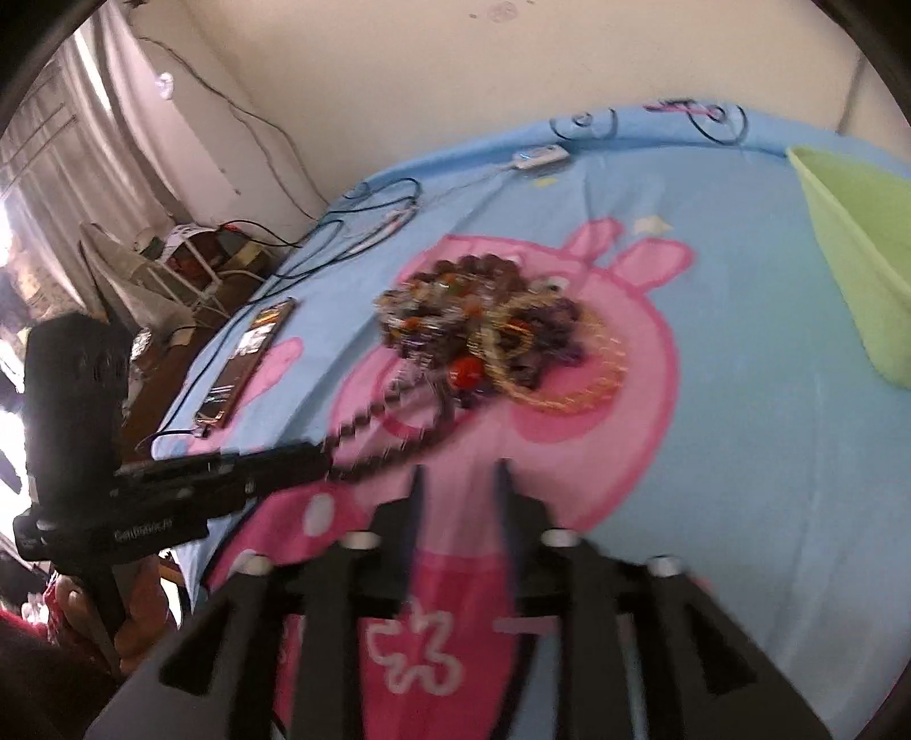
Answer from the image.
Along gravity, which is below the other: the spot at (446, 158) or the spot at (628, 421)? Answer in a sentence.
The spot at (628, 421) is lower.

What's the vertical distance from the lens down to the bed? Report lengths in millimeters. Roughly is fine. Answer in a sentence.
The camera is at 116 mm.

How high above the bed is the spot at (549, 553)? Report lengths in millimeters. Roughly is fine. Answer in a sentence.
Its height is 33 mm.

